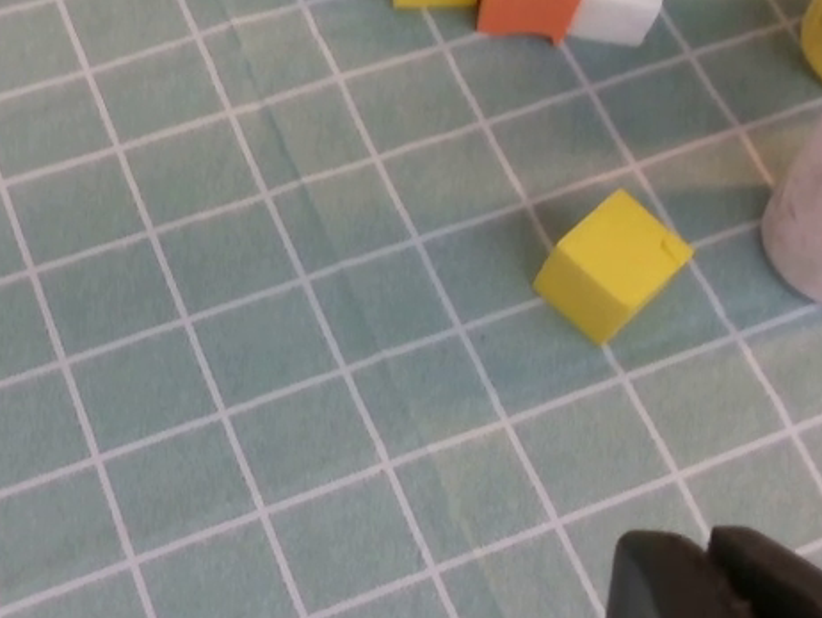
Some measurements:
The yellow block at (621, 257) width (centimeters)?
4.6 centimeters

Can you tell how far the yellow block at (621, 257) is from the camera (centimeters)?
38.0 centimeters

